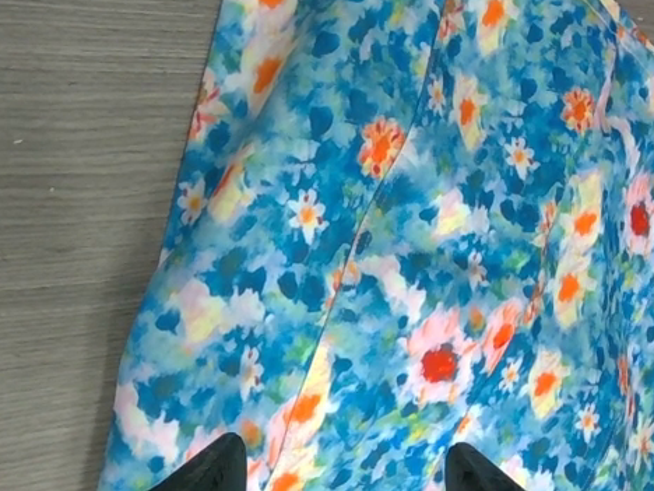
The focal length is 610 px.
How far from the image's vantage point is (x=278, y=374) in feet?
0.686

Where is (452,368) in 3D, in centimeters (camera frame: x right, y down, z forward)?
(5.0, 4.9, 23.5)

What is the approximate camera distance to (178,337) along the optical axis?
196 millimetres

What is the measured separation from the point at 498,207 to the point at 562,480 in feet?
0.409

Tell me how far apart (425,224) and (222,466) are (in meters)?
0.142

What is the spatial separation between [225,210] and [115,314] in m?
0.058

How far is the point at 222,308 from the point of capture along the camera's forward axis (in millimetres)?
200

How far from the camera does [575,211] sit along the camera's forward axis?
0.261m

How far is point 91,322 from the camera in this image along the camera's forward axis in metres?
0.215

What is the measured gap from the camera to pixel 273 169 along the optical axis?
0.660 ft

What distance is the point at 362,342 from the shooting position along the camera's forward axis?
0.714 feet

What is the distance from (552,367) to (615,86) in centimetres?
13.5

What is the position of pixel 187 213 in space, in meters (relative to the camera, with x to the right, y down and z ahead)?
(-0.049, -0.011, 0.217)

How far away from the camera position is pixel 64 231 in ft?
0.684

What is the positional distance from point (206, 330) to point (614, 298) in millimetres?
194

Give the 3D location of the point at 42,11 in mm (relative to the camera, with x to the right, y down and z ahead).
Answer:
(-92, -75, 202)

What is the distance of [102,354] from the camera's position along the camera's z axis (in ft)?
0.711

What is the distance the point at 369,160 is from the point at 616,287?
5.91 inches
